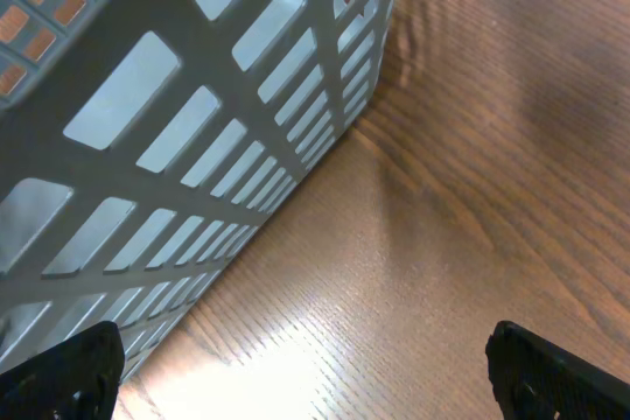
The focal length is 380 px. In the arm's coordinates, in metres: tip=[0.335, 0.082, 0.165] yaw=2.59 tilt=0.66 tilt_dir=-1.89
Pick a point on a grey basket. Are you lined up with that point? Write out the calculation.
Grey basket: pixel (141, 118)
Where the gripper would land if it went straight down: (343, 305)
Gap right in the picture ≈ -0.029 m
Gap up in the picture ≈ 0.050 m
Picture right, in the arm's axes = (cos(yaw), sin(yaw)) = (cos(2.59), sin(2.59)) = (-0.852, 0.524)
Picture up, in the arm's axes = (-sin(yaw), cos(yaw)) = (-0.524, -0.852)
Move = gap right × picture right + gap up × picture up = -0.029 × (-0.852, 0.524) + 0.050 × (-0.524, -0.852) = (-0.001, -0.058) m
New position = tip + move = (0.335, 0.082) + (-0.001, -0.058) = (0.334, 0.024) m
Distance to move = √((-0.001)² + (-0.058)²) = 0.058 m
Lined up (within 0.02 m)? 0.058 ≥ 0.02, so no
